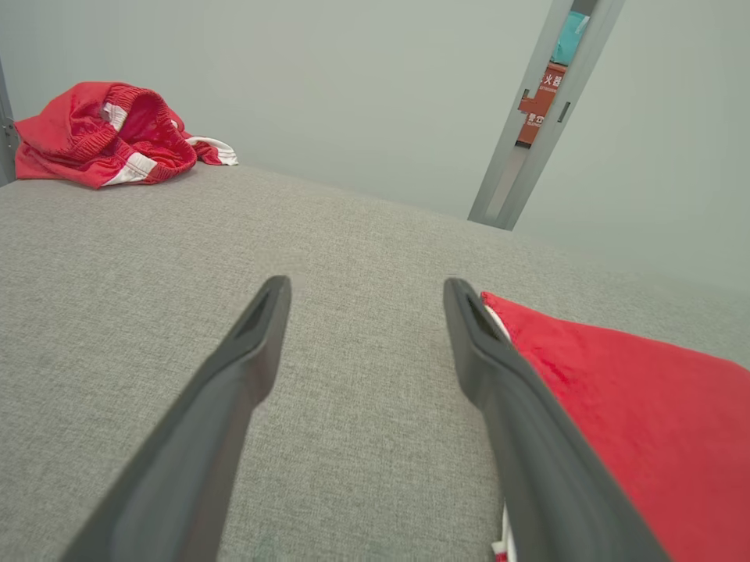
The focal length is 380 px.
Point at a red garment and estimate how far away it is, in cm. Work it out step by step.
Location: (107, 137)
Edge pixels: (126, 84), (126, 182)
Size in pixels = 182 - 84 = 98 px
Real size ≈ 9.9 cm
Distance from the camera = focal length × real size / size in pixels = 380 × 9.9 / 98 = 38.4 cm
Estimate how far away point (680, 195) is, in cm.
69.7
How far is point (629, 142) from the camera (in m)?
0.659
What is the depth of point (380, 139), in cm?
70.9
